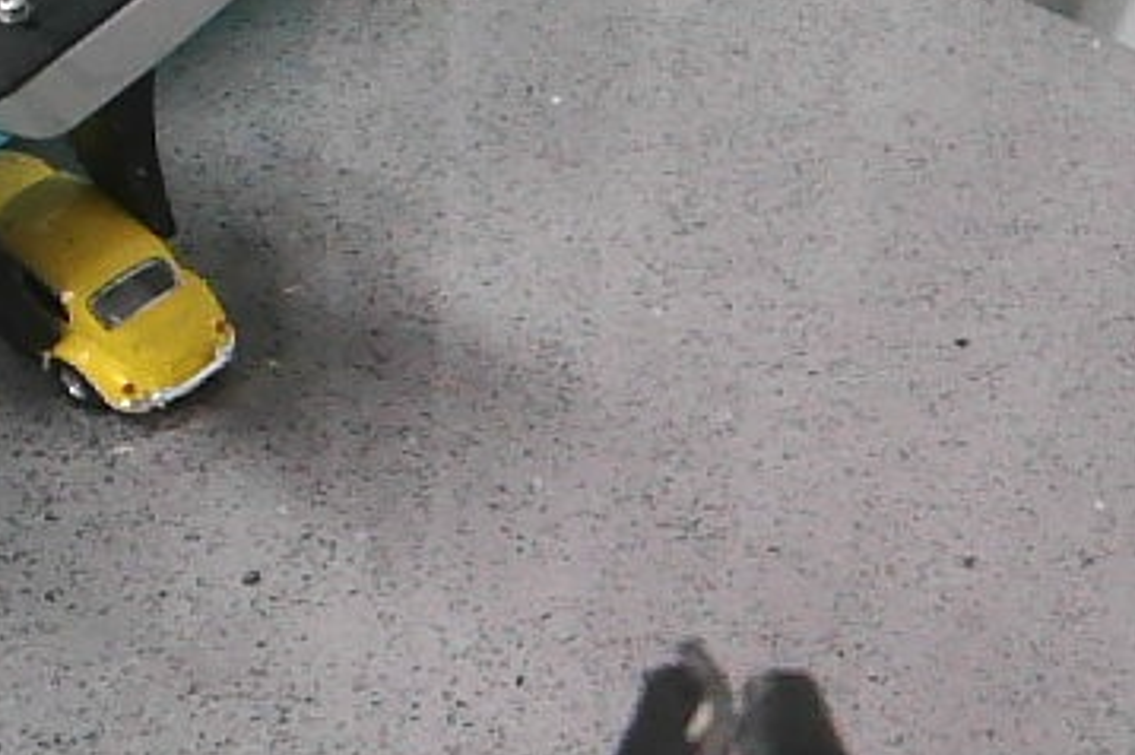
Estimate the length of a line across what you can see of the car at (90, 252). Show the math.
Real size ~ 7.9 cm
Edge pixels: (46, 162), (166, 403)
Size in pixels = sqrt((166 - 46)**2 + (403 - 162)**2) = 269 px
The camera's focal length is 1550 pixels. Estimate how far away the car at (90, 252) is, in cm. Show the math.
Distance = focal length * real size / size in pixels = 1550 * 7.9 / 269 = 45.5 cm
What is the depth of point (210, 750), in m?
0.38
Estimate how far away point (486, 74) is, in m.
0.57
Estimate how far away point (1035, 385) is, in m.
0.51
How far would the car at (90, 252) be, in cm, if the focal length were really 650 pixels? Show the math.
Distance = focal length * real size / size in pixels = 650 * 7.9 / 269 = 19.1 cm
